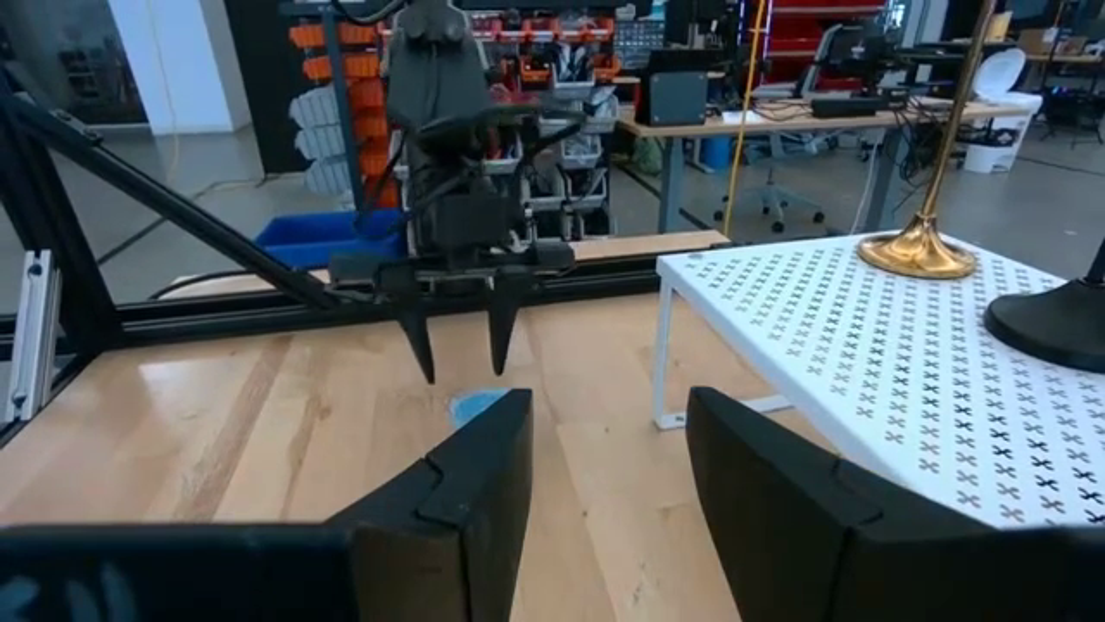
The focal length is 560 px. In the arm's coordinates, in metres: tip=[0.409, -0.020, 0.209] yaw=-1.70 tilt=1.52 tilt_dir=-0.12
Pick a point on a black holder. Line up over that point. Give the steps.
Black holder: at (1048, 325)
Where the gripper would land: below the picture
Error right in the picture ≈ 0.218 m
Error up in the picture ≈ 0.143 m
Picture right, in the arm's axes = (cos(yaw), sin(yaw)) = (cos(-1.70), sin(-1.70)) = (-0.129, -0.992)
Picture up, in the arm's axes = (-sin(yaw), cos(yaw)) = (0.992, -0.129)
Move = error right × picture right + error up × picture up = 0.218 × (-0.129, -0.992) + 0.143 × (0.992, -0.129) = (0.114, -0.235) m
New position = tip + move = (0.409, -0.020) + (0.114, -0.235) = (0.523, -0.255) m
Length of the move = √(0.114² + (-0.235)²) = 0.261 m
Lined up before the move (within 0.02 m)? 0.261 ≥ 0.02, so no
